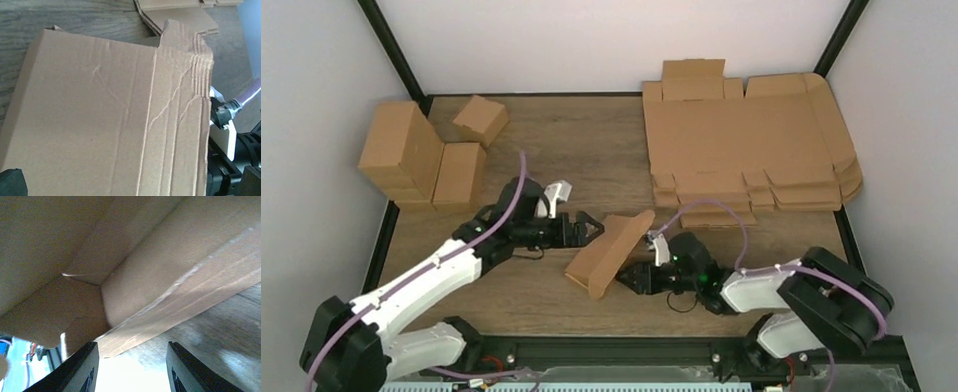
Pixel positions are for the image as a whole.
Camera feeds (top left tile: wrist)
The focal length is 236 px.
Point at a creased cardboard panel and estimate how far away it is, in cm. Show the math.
Location: (105, 130)
Edge pixels: (2, 129), (209, 129)
Size in the image = 209 - 2 = 207 px
Physical size ≈ 15.5 cm
Distance = focal length × physical size / size in the image = 236 × 15.5 / 207 = 17.7 cm
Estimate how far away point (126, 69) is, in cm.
17.9
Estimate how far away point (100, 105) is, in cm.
16.9
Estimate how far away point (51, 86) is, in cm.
16.9
